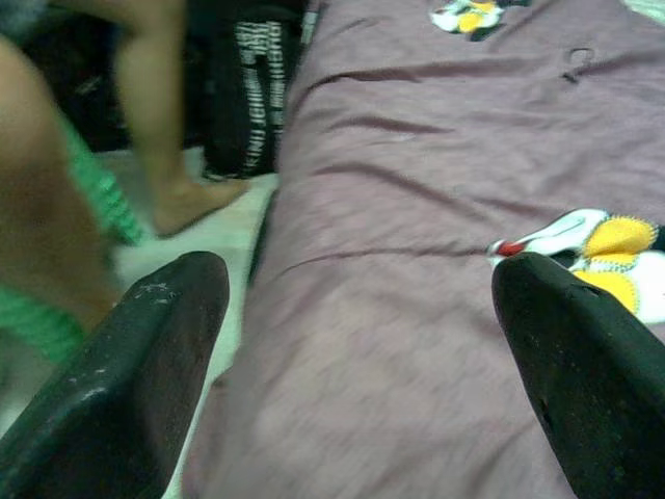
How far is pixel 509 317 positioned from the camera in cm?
9.2

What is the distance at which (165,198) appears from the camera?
835 millimetres

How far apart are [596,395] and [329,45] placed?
573 mm

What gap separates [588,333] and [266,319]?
0.220m

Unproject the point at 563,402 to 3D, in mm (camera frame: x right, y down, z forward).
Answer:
(39, 26, 72)

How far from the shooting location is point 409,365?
0.204 m

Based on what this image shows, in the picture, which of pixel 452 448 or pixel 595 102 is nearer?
pixel 452 448

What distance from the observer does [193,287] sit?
0.257 feet

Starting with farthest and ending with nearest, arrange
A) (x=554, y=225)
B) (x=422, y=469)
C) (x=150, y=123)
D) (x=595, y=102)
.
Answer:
(x=150, y=123), (x=595, y=102), (x=554, y=225), (x=422, y=469)

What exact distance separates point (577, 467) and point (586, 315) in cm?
2.5

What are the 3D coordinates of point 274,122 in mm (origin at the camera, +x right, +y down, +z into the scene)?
(-137, -285, 958)

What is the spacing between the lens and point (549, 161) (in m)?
0.323

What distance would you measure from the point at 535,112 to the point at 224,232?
660 millimetres

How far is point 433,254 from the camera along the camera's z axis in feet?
0.866

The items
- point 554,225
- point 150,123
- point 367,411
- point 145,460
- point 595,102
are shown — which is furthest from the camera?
point 150,123

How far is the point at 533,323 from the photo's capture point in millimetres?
81

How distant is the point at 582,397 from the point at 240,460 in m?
0.176

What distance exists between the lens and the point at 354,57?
496 mm

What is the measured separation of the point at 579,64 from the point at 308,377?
420mm

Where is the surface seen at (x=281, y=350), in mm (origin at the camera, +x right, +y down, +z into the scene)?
(-29, 56, 230)

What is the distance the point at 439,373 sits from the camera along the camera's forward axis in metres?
0.199

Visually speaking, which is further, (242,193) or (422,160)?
(242,193)

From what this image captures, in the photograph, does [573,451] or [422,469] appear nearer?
[573,451]
